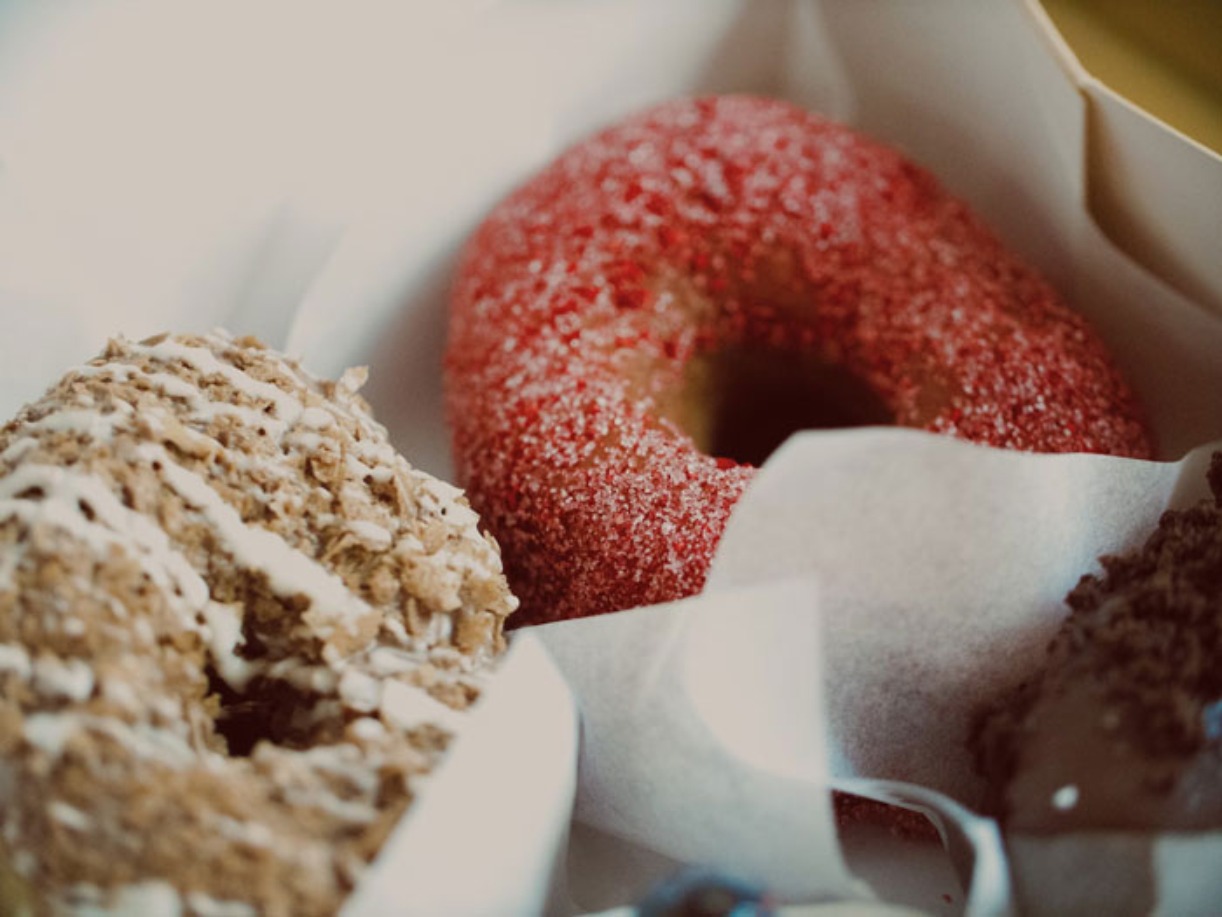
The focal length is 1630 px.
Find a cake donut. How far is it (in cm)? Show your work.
Location: (734, 337)
Edges: (451, 395), (1043, 280)
Size in pixels = √((1043 − 451)² + (395 − 280)²) = 603 px
Physical size ≈ 7.6 cm
Distance = focal length × physical size / size in pixels = 1630 × 7.6 / 603 = 20.5 cm
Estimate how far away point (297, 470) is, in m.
0.169
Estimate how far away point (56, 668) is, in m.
0.148
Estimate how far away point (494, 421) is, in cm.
19.6
